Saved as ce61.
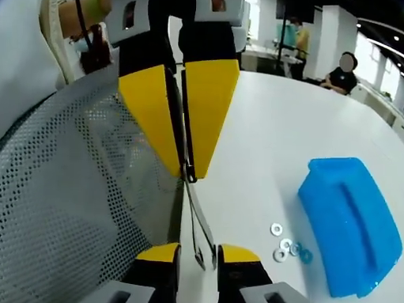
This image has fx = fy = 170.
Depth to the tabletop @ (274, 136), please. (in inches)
It's 11.3in away.

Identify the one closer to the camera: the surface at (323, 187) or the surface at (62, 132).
The surface at (62, 132), it seems.

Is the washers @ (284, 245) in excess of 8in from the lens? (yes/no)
no

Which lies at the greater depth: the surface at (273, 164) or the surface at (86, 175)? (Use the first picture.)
The surface at (273, 164) is further away.

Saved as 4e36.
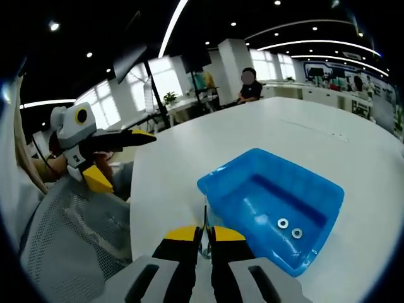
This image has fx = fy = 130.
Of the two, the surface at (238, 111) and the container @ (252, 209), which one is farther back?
The surface at (238, 111), it's more distant.

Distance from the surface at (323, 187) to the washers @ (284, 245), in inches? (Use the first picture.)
2.9in

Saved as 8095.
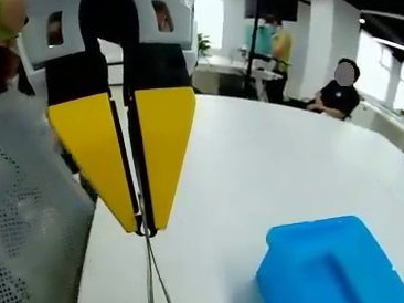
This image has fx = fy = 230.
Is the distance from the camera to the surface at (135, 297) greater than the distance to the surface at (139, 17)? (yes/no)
yes

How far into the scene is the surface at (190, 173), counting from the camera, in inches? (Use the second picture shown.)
About 11.7in.

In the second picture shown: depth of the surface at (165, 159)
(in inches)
Estimated at 15.4in.

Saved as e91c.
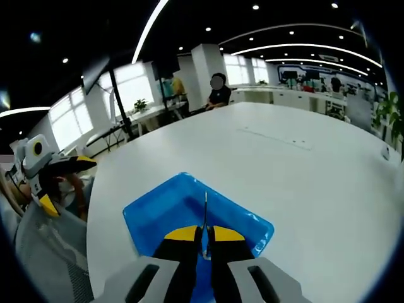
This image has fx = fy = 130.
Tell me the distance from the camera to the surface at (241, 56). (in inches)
Roughly 164.0in from the viewpoint.

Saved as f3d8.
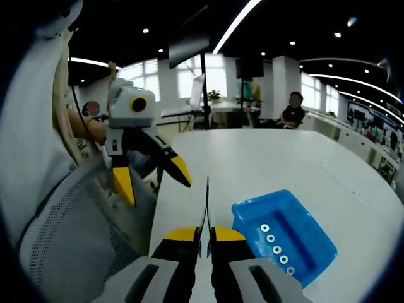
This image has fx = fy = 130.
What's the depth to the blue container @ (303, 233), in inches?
6.0in.

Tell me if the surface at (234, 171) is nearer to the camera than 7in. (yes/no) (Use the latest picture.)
no

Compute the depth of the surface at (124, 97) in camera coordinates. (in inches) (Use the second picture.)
It's roughly 122.7in from the lens.

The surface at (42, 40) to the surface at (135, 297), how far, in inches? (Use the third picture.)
My estimate is 6.9in.

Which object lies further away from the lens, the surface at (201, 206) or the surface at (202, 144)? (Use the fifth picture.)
The surface at (202, 144) is further away.

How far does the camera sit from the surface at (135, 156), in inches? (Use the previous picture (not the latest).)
The surface at (135, 156) sits about 18.5in away.

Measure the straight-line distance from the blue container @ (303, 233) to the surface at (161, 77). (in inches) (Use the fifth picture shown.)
Straight line: 173.2in.

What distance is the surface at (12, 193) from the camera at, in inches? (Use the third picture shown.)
It's about 5.8in away.

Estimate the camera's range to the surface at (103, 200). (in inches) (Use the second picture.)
7.9in from the camera.

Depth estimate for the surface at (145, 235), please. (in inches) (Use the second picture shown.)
I'd estimate 7.0in.

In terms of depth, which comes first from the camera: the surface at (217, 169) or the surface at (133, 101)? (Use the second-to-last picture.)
The surface at (217, 169) is nearer.

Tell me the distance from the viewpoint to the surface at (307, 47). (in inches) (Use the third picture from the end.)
Estimated at 147.4in.

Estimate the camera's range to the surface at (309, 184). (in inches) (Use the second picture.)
Close to 5.3in.

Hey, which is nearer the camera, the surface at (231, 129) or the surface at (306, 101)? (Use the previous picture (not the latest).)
Looks like the surface at (231, 129).

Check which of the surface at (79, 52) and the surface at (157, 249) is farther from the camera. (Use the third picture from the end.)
The farther one is the surface at (157, 249).

